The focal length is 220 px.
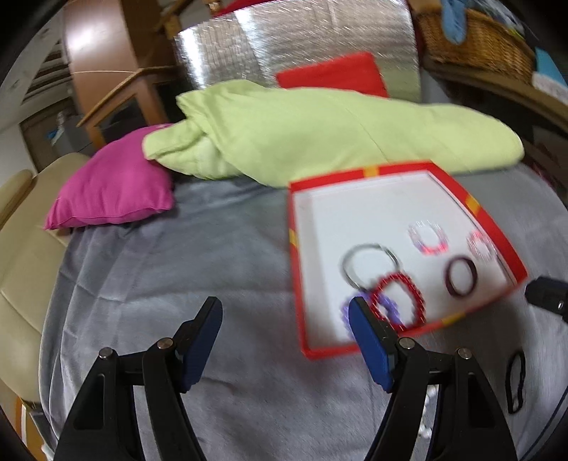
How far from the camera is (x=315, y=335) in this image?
194mm

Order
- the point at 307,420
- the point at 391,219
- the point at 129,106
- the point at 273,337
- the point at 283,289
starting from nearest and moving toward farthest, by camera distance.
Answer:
the point at 307,420
the point at 273,337
the point at 283,289
the point at 391,219
the point at 129,106

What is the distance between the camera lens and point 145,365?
58 mm

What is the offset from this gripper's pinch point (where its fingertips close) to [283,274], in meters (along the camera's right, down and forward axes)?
(0.000, 0.003, 0.129)

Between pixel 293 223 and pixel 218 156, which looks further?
pixel 218 156

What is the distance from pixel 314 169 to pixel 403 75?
2.545 ft

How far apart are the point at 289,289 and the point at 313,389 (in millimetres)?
115

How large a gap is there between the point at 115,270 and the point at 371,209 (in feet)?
1.670

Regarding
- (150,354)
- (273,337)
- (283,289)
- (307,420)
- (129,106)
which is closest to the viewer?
(150,354)

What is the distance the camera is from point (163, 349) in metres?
0.068

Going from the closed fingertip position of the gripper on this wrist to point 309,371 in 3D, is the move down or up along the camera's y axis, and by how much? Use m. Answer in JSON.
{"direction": "down", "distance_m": 0.081}

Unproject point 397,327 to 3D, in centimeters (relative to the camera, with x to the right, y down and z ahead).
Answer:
(10.2, 7.6, 16.7)

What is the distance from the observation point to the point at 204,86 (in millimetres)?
715

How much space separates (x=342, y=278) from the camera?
23.0 centimetres

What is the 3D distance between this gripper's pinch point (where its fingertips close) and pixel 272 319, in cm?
10.2

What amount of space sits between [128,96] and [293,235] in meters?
0.867

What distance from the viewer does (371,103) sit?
1.033 feet

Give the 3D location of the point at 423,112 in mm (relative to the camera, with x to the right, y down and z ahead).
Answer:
(274, -258, 305)

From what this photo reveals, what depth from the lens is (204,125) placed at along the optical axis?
34.3cm

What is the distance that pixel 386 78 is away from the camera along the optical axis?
63.3 centimetres

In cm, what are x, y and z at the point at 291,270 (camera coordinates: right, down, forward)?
(0.9, 3.2, 26.2)

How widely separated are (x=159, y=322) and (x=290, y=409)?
202 millimetres

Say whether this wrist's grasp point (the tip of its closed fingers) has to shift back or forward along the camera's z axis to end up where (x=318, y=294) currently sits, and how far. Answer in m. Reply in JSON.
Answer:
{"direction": "forward", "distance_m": 0.095}

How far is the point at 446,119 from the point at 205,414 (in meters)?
0.595

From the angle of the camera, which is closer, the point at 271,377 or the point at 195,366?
the point at 195,366

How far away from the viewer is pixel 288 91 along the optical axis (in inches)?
13.67

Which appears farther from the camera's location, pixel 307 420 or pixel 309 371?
pixel 309 371
